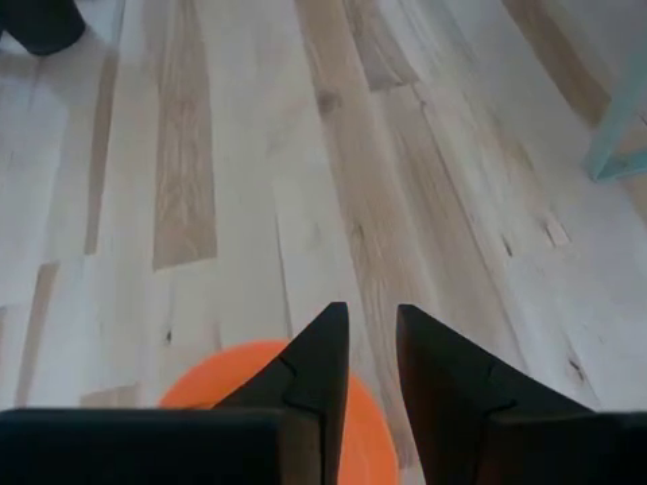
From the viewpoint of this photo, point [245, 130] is 35 centimeters away.
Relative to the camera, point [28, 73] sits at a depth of 44 centimeters.
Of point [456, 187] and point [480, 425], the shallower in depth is point [480, 425].
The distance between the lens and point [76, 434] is 4 centimeters.
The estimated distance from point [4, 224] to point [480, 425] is 39 centimeters.
